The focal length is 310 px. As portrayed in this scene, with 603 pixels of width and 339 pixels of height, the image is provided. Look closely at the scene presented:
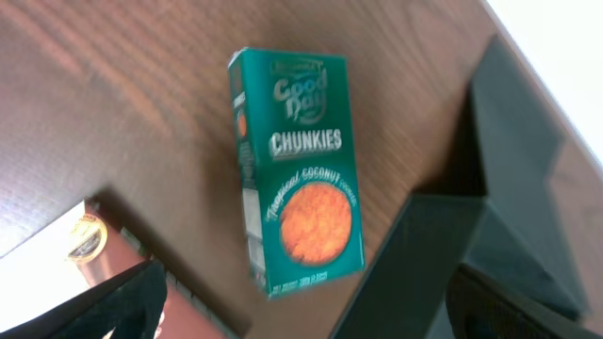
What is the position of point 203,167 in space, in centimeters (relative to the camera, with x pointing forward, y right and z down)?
(21.8, -7.1, -0.2)

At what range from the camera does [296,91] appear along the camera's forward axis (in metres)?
0.205

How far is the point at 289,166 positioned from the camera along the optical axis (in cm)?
20.3

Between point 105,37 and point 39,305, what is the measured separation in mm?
159

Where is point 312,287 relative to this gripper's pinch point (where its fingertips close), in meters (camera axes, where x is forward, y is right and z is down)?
(0.161, 0.008, 0.065)

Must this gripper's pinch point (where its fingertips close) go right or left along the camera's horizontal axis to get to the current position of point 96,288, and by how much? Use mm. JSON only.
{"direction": "left", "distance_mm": 49}

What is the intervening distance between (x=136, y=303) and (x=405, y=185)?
0.266 m

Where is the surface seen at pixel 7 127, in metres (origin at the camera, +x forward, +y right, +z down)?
(0.171, -0.168, -0.024)

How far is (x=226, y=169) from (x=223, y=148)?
0.050ft

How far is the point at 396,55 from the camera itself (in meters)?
0.299

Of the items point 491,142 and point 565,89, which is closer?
point 491,142

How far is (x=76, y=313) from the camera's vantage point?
0.061 m

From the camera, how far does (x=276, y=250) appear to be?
200 millimetres

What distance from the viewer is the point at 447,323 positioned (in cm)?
20.5

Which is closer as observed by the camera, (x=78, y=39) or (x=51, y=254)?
(x=51, y=254)

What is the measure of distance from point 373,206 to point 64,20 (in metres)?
0.264

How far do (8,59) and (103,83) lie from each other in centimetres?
4.6

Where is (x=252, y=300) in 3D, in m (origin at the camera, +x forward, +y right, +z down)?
(0.233, -0.040, 0.100)

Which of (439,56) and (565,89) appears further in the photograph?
(565,89)

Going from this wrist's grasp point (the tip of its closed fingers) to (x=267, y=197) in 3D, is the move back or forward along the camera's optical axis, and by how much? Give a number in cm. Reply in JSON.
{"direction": "forward", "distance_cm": 10.1}

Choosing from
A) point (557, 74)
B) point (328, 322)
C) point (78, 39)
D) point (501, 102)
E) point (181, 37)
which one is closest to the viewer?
point (78, 39)

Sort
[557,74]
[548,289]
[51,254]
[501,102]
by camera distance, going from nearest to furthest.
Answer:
[51,254], [548,289], [501,102], [557,74]

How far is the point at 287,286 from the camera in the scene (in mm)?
204

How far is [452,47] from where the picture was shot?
0.335m

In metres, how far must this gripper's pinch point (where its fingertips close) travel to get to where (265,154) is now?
0.111

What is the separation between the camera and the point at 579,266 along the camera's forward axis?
17.85 inches

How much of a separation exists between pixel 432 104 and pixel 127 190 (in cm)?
29.1
